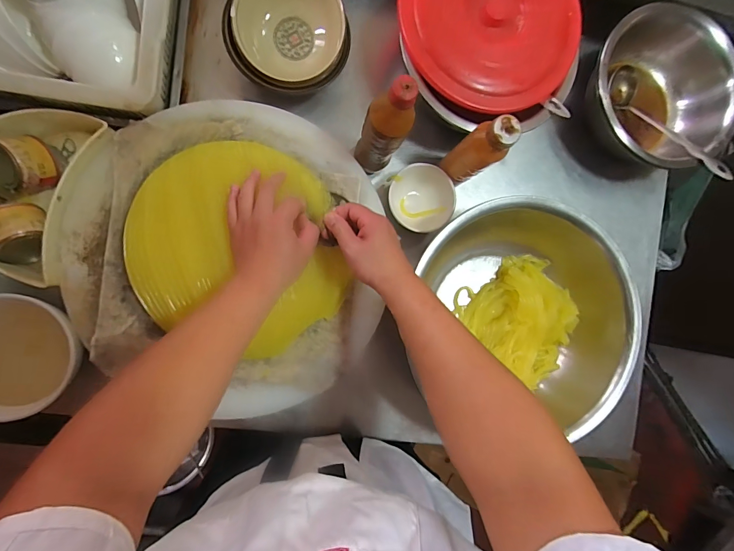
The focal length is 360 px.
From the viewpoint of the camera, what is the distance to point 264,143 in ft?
1.74

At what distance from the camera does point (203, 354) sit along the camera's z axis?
13.62 inches

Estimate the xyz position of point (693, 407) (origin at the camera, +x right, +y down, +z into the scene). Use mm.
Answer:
(1757, 711, 1932)

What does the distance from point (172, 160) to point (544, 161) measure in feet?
2.10

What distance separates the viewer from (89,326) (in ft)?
1.64

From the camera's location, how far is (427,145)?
0.65m

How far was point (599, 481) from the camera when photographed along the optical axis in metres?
1.47

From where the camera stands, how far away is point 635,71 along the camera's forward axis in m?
0.69

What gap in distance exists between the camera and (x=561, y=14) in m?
0.56

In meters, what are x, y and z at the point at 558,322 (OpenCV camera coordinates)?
(0.340, 0.083, 0.637)

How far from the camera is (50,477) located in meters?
0.25

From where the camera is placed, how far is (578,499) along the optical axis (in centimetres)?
27.6

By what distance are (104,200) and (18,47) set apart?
7.99 inches

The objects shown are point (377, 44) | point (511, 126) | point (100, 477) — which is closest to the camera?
point (100, 477)

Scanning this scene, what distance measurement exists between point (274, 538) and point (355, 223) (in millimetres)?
339

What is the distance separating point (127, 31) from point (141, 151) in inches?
6.80

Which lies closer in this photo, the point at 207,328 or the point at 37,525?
the point at 37,525

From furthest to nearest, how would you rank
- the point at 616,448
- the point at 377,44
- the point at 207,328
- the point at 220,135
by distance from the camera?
the point at 616,448, the point at 377,44, the point at 220,135, the point at 207,328

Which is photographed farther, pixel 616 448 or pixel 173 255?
pixel 616 448

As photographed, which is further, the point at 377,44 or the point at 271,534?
the point at 377,44

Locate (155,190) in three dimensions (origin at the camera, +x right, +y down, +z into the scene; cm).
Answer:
(-27.7, -11.1, 46.9)

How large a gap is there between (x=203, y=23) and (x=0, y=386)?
1.987 feet

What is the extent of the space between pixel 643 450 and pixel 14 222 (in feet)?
7.59
